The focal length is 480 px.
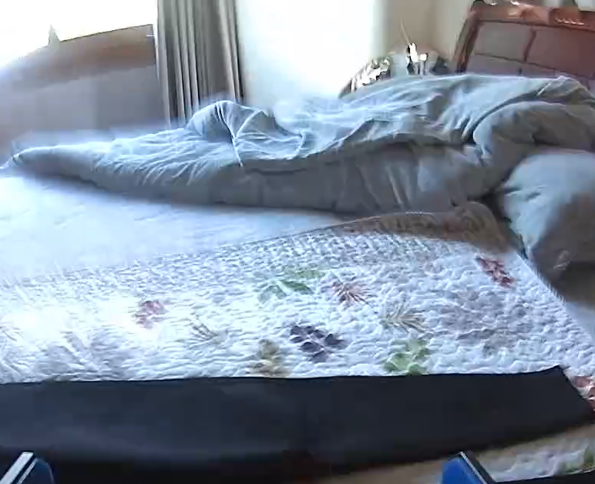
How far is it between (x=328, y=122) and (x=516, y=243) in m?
0.534

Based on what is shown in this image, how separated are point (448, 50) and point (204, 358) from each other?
6.565 feet

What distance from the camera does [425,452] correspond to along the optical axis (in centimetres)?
43.8

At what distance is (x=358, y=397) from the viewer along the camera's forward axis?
20.54 inches

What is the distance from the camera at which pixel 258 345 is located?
635 mm

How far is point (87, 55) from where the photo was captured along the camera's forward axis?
2035 mm

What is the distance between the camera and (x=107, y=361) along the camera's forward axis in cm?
60.9

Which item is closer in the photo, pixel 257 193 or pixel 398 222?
pixel 398 222

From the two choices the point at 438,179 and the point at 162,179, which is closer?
the point at 438,179

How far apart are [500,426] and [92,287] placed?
0.734 meters

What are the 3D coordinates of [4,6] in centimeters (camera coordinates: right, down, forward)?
(-145.0, -131.9, 190.2)

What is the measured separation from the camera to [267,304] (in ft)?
2.411

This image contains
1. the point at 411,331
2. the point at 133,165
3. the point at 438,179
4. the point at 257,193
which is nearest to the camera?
the point at 411,331

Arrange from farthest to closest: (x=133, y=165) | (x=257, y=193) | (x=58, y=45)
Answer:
(x=58, y=45)
(x=133, y=165)
(x=257, y=193)

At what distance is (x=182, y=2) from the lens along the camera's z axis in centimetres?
186.9

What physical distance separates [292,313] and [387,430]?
0.276 metres

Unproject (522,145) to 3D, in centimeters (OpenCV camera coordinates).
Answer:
(48.9, -22.6, 93.8)

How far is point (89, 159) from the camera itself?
56.11 inches

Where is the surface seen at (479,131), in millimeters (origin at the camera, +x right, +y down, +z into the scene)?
(402, -255, 975)

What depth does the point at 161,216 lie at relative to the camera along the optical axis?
3.842ft

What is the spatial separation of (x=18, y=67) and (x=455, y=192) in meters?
2.147

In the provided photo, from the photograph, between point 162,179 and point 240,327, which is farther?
point 162,179

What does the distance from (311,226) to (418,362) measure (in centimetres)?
48.4
